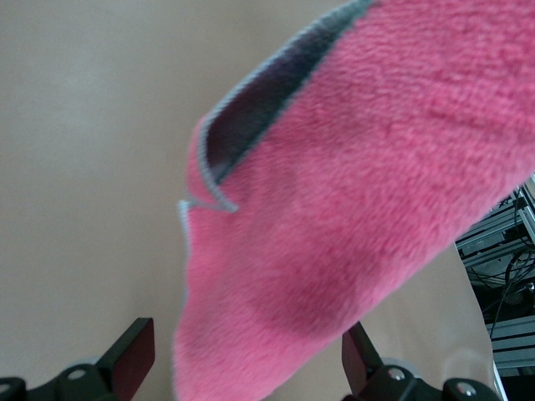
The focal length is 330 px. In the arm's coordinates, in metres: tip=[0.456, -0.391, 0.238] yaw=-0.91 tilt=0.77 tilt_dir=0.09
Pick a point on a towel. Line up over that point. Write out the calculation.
Towel: pixel (350, 216)
Where the gripper would land: (249, 326)
Offset right in the image ≈ 0.007 m
Offset up in the image ≈ 0.027 m
Image right, in the arm's axes = (cos(yaw), sin(yaw)) = (cos(-0.91), sin(-0.91)) = (0.614, -0.790)
Image up, in the arm's axes = (-sin(yaw), cos(yaw)) = (0.790, 0.614)
Move = offset right * image right + offset up * image up = 0.007 * (0.614, -0.790) + 0.027 * (0.790, 0.614) = (0.026, 0.011) m
Goal = tip + move = (0.456, -0.391) + (0.026, 0.011) = (0.482, -0.380) m
Distance to move = sqrt(0.026^2 + 0.011^2) = 0.028 m
Lined up before the move (within 0.02 m)? 0.028 >= 0.02, so no
